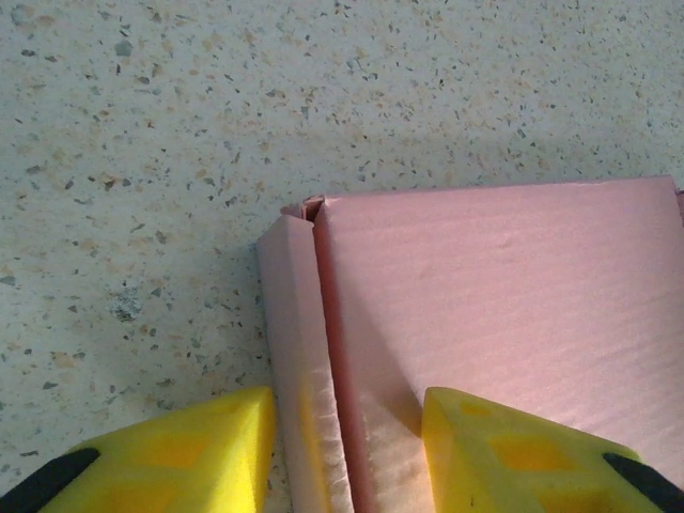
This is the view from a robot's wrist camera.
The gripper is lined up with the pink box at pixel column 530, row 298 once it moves five centimetres right and one centimetre up.
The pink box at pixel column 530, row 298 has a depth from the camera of eleven centimetres.
